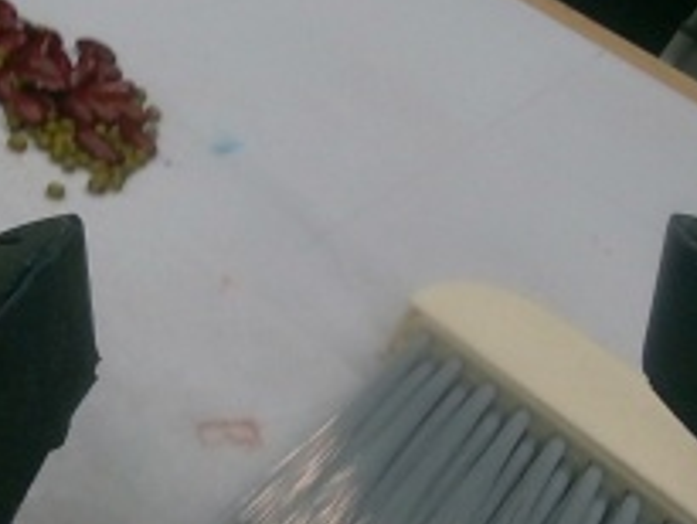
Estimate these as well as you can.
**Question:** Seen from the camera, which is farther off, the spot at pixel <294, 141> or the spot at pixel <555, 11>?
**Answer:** The spot at pixel <555, 11>.

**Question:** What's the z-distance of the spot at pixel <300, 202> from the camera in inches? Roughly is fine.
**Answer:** Approx. 9 inches.

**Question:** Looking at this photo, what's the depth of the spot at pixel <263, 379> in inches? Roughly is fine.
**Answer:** Approx. 7 inches.

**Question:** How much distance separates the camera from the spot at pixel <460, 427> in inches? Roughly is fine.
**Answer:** Approx. 7 inches.

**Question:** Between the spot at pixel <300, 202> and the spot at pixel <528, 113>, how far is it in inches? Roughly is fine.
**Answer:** Approx. 6 inches.

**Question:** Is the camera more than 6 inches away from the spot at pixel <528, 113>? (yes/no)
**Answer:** Yes.

